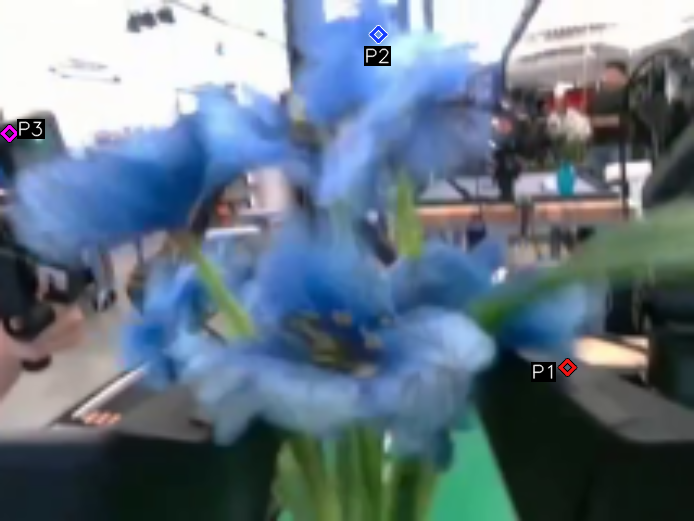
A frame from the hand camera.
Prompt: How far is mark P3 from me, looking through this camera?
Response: Roughly 45.8 cm.

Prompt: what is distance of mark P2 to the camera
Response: Close to 9.2 cm.

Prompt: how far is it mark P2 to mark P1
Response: Roughly 7.0 cm.

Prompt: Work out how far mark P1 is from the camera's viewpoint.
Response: Roughly 7.6 cm.

